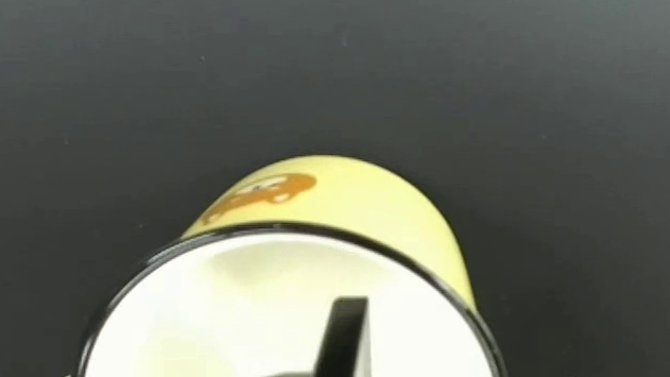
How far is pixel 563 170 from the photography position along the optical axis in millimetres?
238

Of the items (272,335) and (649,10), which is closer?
(272,335)

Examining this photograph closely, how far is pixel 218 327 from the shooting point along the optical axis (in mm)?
177

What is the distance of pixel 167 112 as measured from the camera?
24.5 cm

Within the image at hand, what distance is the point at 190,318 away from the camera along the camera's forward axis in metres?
0.175

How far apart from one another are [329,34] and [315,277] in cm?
9.1

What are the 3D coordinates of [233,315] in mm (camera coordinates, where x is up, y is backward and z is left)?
(-28, -176, 22)

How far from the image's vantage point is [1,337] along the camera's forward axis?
0.888 ft

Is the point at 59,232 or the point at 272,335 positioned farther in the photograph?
the point at 59,232

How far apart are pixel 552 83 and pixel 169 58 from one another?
114 mm

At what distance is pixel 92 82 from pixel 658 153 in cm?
17.2

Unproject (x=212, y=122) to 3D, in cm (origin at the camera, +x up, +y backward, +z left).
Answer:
(2.0, -24.4, 3.6)

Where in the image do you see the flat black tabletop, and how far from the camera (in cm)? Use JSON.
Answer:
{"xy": [657, 87], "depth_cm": 22.8}

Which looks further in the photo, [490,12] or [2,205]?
[2,205]

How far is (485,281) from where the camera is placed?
250 mm

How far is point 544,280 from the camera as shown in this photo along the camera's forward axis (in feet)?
0.814

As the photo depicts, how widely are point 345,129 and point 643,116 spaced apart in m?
0.092

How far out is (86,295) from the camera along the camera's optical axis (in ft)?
0.866
